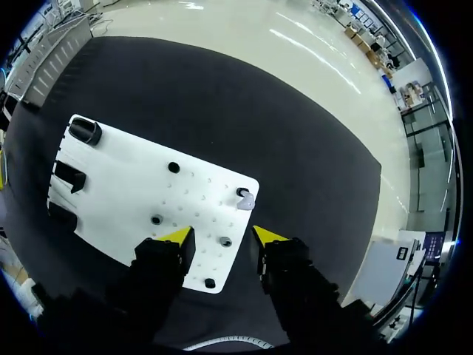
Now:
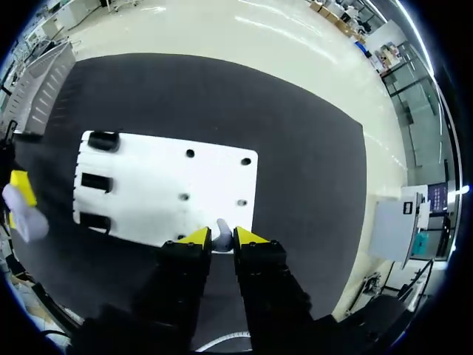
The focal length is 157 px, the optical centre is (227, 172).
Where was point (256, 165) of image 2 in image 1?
[255, 198]
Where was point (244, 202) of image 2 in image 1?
[228, 242]
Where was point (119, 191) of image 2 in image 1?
[90, 191]
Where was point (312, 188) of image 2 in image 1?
[314, 234]
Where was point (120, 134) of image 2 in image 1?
[103, 127]
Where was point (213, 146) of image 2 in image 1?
[204, 163]
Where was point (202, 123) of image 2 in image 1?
[198, 132]
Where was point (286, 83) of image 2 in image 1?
[311, 104]
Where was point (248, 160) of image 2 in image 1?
[246, 191]
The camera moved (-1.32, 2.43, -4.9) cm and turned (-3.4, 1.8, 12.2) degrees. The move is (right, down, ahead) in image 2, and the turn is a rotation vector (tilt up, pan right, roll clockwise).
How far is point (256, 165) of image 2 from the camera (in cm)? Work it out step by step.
Match in image 1: (255, 198)
Lens distortion: small
Without the rotation = (255, 198) rotated by (3.4, -1.8, -12.2) degrees = (254, 183)
Shift in y = 183 - 165 = 18 px
Pixels from centre = 183 - 172 = 11 px
Depth = (focal length * move down - pixels from centre * move ahead) / shift = (157 * 2.43 - 11 * (-4.9)) / 18 = (381.51 - (-53.9)) / 18 = 435.41 / 18 = 24.2 cm
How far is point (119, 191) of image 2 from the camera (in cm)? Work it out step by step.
Match in image 1: (90, 191)
Lens distortion: too large to triangulate
Depth by eye ~ 18.6 cm
